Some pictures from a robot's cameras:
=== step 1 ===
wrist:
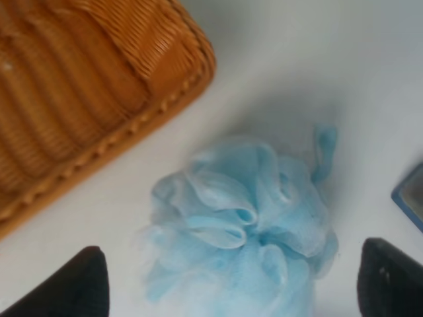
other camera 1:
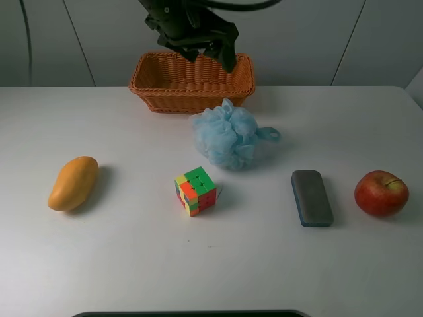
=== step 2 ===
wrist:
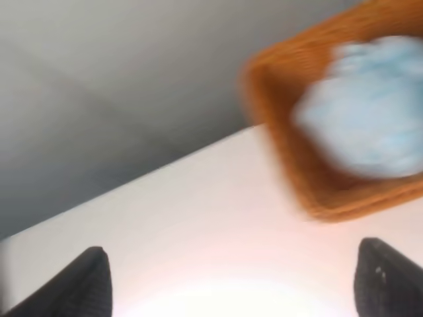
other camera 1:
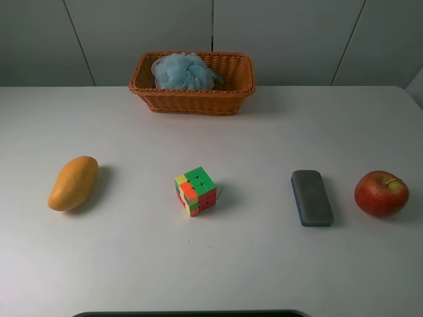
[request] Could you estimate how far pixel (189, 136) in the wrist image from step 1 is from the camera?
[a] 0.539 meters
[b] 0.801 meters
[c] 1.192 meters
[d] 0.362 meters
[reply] [d] 0.362 meters
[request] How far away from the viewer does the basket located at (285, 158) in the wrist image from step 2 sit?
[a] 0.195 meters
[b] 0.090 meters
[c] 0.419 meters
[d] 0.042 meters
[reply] [c] 0.419 meters
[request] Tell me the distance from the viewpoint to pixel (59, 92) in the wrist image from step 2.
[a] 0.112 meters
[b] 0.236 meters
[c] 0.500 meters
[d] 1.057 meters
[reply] [c] 0.500 meters
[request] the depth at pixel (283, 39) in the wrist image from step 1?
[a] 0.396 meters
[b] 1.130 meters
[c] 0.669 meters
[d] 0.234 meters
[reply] [a] 0.396 meters
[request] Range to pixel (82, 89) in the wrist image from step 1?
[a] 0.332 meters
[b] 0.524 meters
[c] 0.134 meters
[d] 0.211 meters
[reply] [a] 0.332 meters
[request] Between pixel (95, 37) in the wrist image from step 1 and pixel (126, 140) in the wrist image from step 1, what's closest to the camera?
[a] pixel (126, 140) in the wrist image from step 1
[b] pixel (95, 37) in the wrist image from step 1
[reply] [a] pixel (126, 140) in the wrist image from step 1
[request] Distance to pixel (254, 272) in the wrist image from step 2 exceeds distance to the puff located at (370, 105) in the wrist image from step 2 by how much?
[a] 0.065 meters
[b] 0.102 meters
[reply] [a] 0.065 meters
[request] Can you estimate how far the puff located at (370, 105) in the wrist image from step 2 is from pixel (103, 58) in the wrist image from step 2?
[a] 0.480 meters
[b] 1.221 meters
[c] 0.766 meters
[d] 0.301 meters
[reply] [d] 0.301 meters
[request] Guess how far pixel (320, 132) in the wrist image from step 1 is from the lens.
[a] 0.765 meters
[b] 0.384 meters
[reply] [b] 0.384 meters
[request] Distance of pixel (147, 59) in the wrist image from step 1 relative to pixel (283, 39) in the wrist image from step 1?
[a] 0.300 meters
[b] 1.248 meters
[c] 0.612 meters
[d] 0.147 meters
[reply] [d] 0.147 meters
